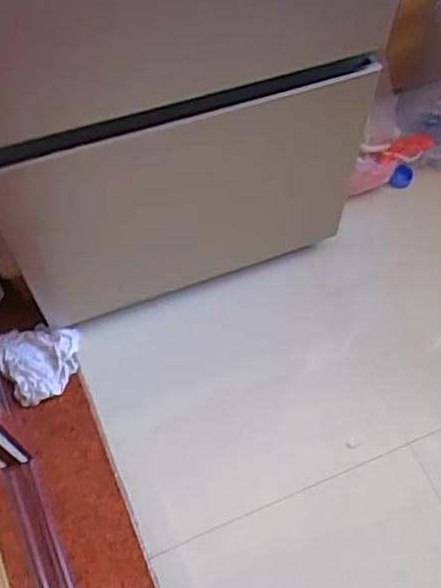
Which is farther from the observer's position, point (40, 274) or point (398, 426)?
point (40, 274)

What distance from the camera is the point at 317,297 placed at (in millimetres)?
2190

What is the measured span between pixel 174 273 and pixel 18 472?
0.564 m

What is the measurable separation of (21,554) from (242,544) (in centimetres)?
38.0

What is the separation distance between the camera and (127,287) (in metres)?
1.443

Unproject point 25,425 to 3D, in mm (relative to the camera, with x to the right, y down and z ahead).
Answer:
(-360, 245, 1131)

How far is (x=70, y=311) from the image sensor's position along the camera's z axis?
4.798 feet

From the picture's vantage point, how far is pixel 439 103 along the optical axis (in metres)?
1.487

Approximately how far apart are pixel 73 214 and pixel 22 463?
1.656ft

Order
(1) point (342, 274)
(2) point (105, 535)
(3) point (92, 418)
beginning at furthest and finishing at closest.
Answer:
(1) point (342, 274)
(3) point (92, 418)
(2) point (105, 535)

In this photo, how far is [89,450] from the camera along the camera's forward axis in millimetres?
1090

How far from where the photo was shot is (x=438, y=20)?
132.4 cm

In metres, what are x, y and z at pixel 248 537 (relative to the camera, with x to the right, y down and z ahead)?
(0.050, 0.442, 1.062)

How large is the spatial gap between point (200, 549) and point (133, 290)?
0.628 m

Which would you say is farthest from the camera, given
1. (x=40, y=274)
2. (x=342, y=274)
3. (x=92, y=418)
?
(x=342, y=274)

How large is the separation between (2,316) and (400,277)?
1.531 meters

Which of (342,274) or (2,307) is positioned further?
(342,274)

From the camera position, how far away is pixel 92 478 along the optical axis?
1065 millimetres

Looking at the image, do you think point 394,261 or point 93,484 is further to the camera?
point 394,261

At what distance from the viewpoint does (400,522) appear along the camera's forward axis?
106.5 cm

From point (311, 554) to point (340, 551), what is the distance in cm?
5.2

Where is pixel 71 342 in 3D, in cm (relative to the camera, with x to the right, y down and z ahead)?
(-28.8, 9.7, 120.4)

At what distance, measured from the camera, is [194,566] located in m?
1.049
